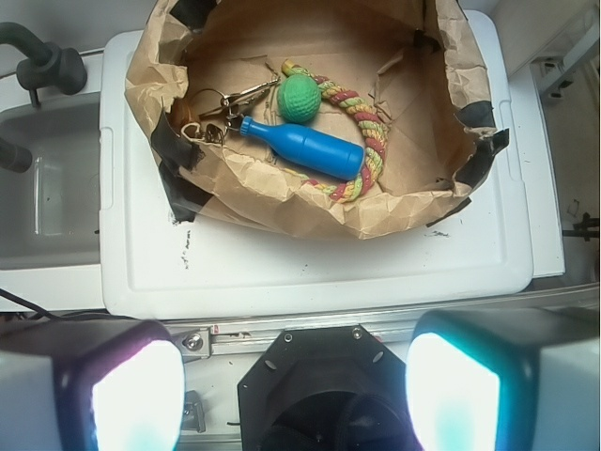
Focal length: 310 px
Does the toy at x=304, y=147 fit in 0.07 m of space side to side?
Yes

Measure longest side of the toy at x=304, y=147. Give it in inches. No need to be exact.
Approx. 4 in

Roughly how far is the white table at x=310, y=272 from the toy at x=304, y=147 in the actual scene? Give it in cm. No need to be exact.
Approx. 11 cm

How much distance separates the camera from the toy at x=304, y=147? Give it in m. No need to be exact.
Approx. 0.27 m

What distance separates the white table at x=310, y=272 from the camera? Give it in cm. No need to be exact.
Approx. 29 cm

